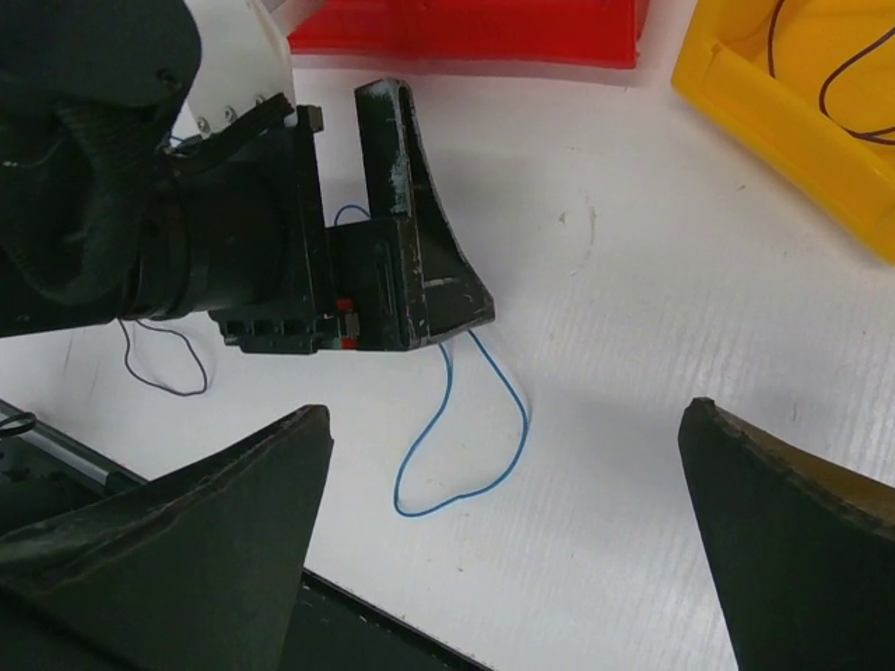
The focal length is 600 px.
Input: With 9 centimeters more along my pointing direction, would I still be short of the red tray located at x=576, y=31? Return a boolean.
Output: true
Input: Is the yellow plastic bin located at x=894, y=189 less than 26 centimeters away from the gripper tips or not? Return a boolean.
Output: true
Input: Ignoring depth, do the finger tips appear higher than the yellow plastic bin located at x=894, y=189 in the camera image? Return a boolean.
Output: false
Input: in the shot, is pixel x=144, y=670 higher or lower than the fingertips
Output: lower
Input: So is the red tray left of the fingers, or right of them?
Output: right
